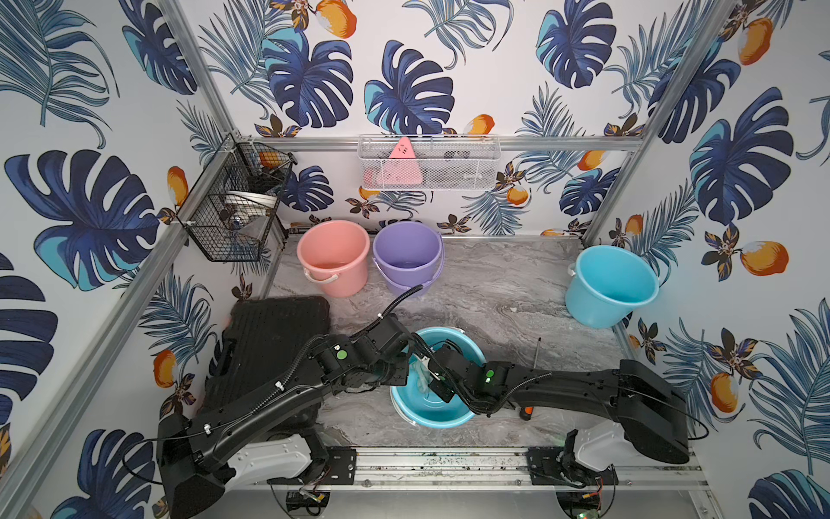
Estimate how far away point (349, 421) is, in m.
0.827
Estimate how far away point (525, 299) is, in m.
1.070
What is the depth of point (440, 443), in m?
0.797
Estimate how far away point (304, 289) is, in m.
1.089
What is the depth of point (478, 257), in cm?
118.6
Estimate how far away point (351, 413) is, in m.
0.844
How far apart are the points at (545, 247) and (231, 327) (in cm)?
108.5
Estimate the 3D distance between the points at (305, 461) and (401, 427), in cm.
26.7
